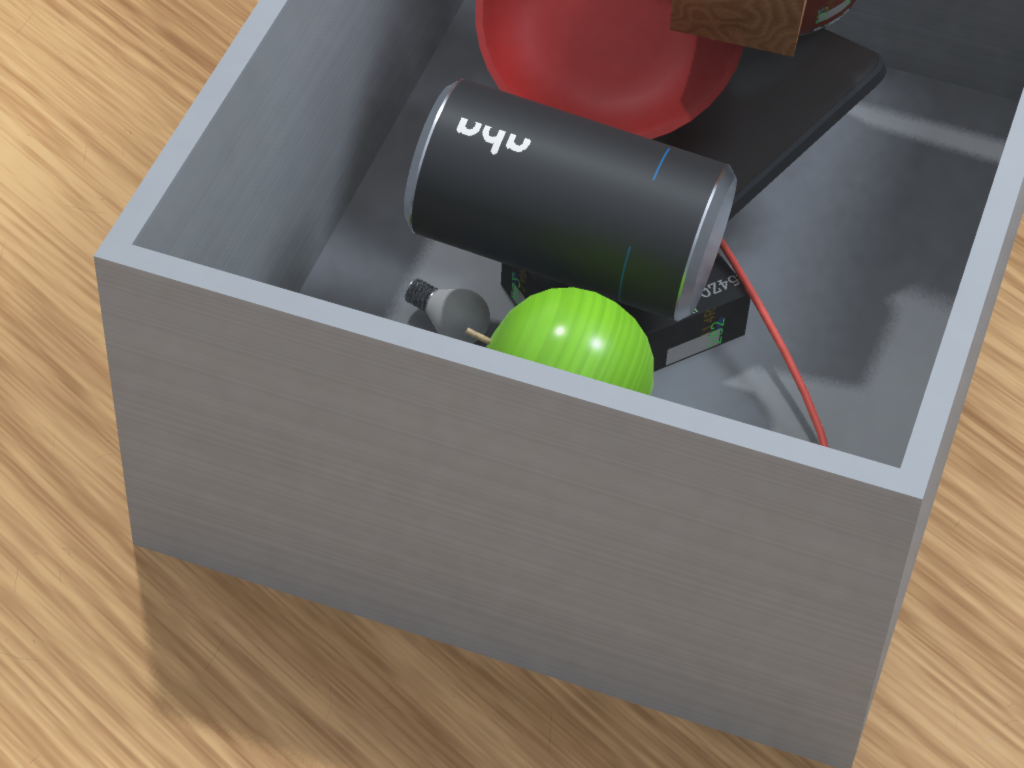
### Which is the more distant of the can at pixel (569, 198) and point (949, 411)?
can at pixel (569, 198)

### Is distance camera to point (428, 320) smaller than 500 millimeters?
no

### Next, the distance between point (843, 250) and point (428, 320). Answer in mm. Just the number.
193

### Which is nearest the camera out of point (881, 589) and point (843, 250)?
point (881, 589)

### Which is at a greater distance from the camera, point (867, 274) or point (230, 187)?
point (867, 274)

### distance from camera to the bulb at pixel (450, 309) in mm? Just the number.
1052

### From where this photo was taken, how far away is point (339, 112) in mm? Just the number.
1068

